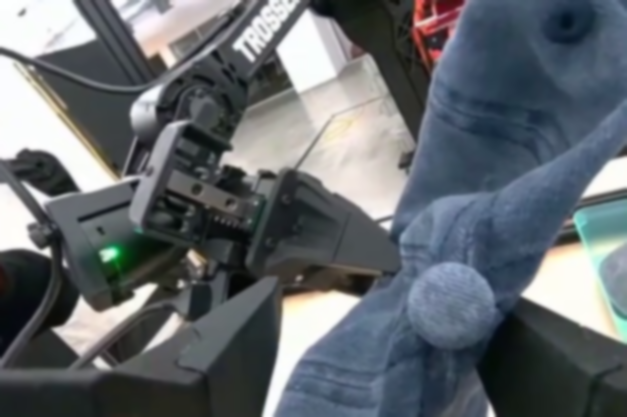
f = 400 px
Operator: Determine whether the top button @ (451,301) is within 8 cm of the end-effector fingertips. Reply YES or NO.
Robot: YES
